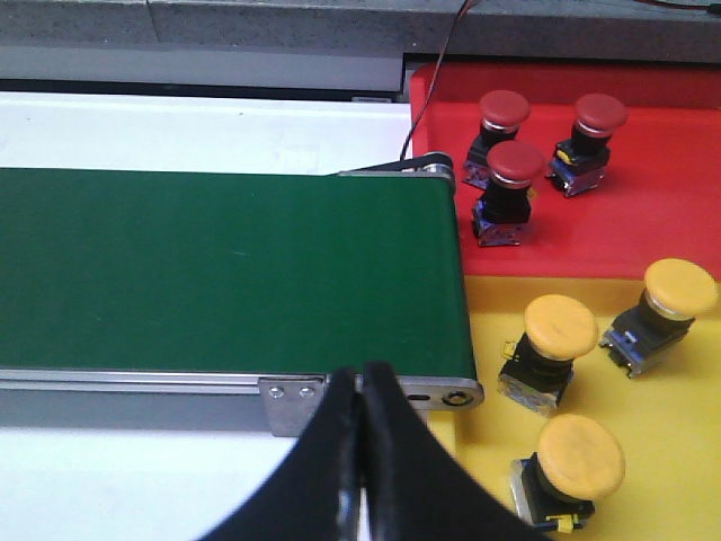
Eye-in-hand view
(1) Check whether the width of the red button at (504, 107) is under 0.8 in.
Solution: No
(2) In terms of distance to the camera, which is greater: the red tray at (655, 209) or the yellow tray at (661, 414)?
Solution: The red tray
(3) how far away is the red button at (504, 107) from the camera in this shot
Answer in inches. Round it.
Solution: 16 in
